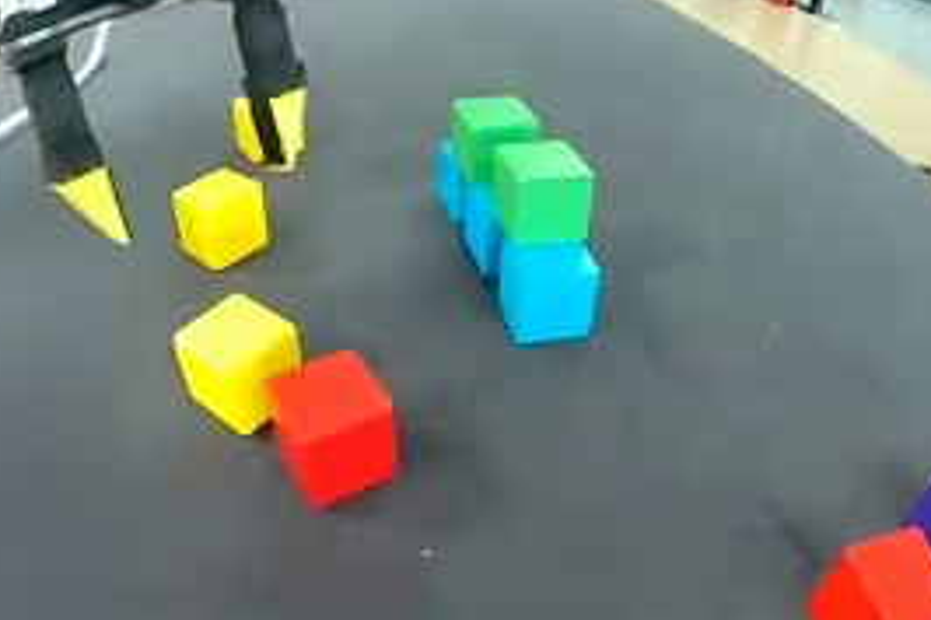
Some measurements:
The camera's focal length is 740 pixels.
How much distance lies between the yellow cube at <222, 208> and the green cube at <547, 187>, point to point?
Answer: 138mm
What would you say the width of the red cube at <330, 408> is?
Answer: 34mm
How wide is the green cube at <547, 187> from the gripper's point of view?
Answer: 33mm
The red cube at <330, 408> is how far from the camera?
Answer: 206mm
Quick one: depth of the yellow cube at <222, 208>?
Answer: 285mm
